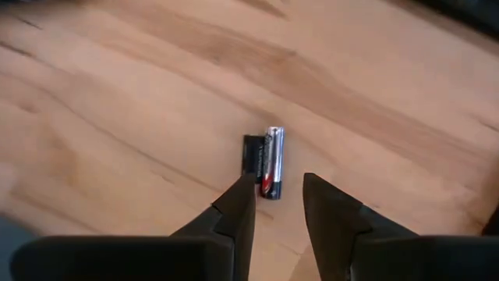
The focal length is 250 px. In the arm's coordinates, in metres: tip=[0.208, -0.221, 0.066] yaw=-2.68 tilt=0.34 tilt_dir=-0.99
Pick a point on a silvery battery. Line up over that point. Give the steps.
Silvery battery: pixel (272, 163)
Going straight down, the gripper lands at: (273, 169)
Gap right in the image ≈ 0.000 m
Gap up in the image ≈ 0.004 m
Image right, in the arm's axes = (cos(yaw), sin(yaw)) = (cos(-2.68), sin(-2.68)) = (-0.895, -0.445)
Image up, in the arm's axes = (-sin(yaw), cos(yaw)) = (0.445, -0.895)
Move = gap right * image right + gap up * image up = 0.000 * (-0.895, -0.445) + 0.004 * (0.445, -0.895) = (0.002, -0.004) m
New position = tip + move = (0.208, -0.221) + (0.002, -0.004) = (0.210, -0.225) m
Length of the move = sqrt(0.002^2 + (-0.004)^2) = 0.004 m
Lined up to begin with (within 0.02 m)? 0.004 < 0.02, so yes
